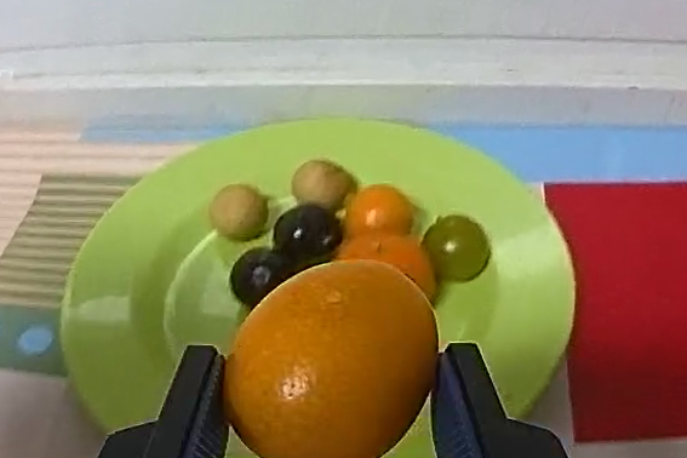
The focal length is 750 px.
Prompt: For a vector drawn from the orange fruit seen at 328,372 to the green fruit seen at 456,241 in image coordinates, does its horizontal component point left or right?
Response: right

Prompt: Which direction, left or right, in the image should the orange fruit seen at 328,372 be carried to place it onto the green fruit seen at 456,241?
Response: right

